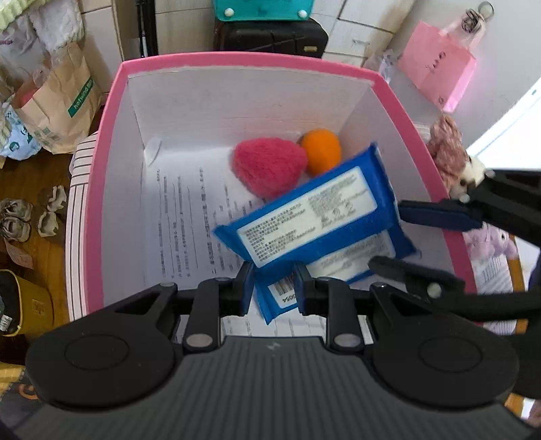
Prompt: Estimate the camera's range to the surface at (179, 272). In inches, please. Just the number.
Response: 7.3

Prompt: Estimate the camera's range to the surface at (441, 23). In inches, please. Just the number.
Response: 24.9

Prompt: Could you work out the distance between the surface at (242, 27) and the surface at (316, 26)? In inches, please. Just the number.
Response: 10.3

